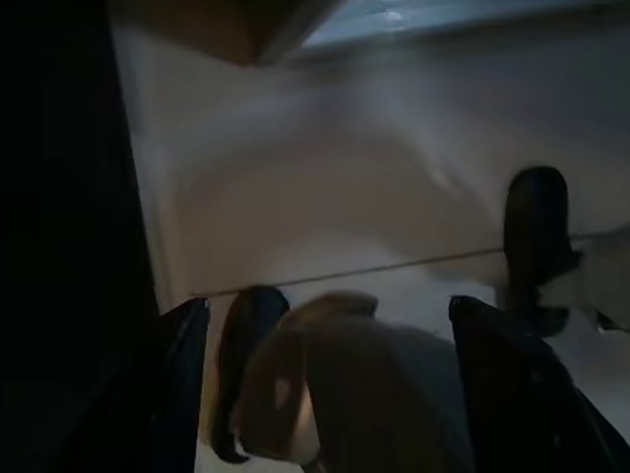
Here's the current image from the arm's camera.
[request] what depth is point (150, 54) at
A rough figure will do. Answer in a sentence.
[reply] Relative to the camera, point (150, 54) sits at a depth of 60 cm.
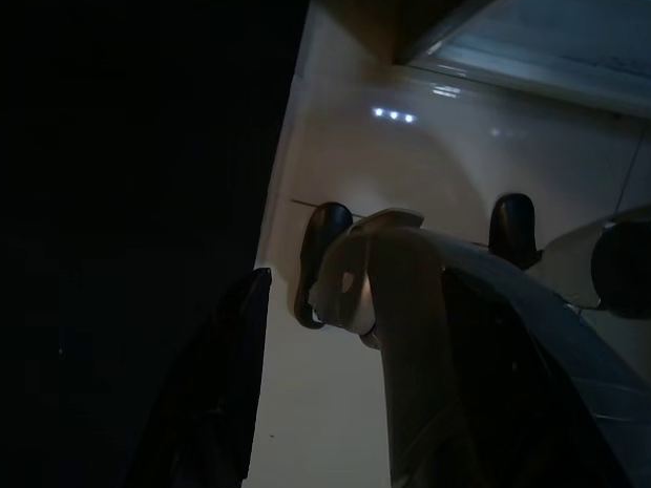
[request] what depth is point (517, 241) at
A rough figure will do. Answer in a sentence.
[reply] Relative to the camera, point (517, 241) sits at a depth of 67 cm.
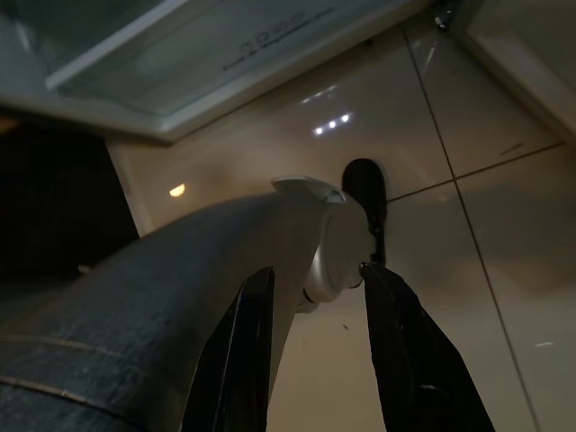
[request] what depth is point (258, 405) at
A rough figure will do. Answer in a sentence.
[reply] Relative to the camera, point (258, 405) sits at a depth of 7 cm.
